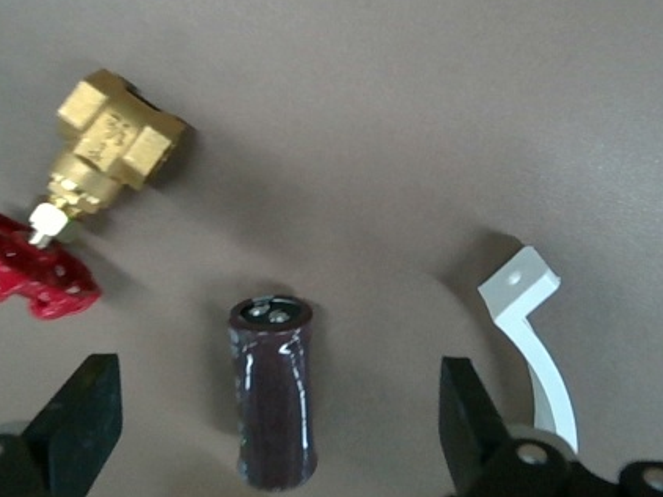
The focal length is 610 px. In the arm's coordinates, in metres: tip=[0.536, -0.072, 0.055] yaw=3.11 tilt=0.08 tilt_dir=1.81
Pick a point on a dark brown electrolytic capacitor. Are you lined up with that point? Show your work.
Dark brown electrolytic capacitor: at (274, 392)
Spot straight below the gripper: (284, 333)
Offset right in the image ≈ -0.003 m
Offset up in the image ≈ -0.020 m
Image right, in the arm's axes = (cos(yaw), sin(yaw)) = (cos(3.11), sin(3.11)) = (-1.000, 0.032)
Image up, in the arm's axes = (-sin(yaw), cos(yaw)) = (-0.032, -1.000)
Move = offset right × image right + offset up × image up = -0.003 × (-1.000, 0.032) + (-0.020) × (-0.032, -1.000) = (0.004, 0.020) m
Goal = tip + move = (0.536, -0.072) + (0.004, 0.020) = (0.540, -0.052) m
Length of the move = √(0.004² + 0.020²) = 0.02040 m
Lined up (within 0.02 m)? 0.02040 ≥ 0.02, so no
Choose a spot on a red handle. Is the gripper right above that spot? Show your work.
Red handle: at (44, 274)
Spot straight below the gripper: (284, 333)
Offset right in the image ≈ -0.072 m
Offset up in the image ≈ 0.027 m
Image right, in the arm's axes = (cos(yaw), sin(yaw)) = (cos(3.11), sin(3.11)) = (-1.000, 0.032)
Image up, in the arm's axes = (-sin(yaw), cos(yaw)) = (-0.032, -1.000)
Move = offset right × image right + offset up × image up = -0.072 × (-1.000, 0.032) + 0.027 × (-0.032, -1.000) = (0.071, -0.029) m
Goal = tip + move = (0.536, -0.072) + (0.071, -0.029) = (0.607, -0.101) m
Length of the move = √(0.071² + (-0.029)²) = 0.077 m
Lined up (within 0.02 m)? 0.077 ≥ 0.02, so no
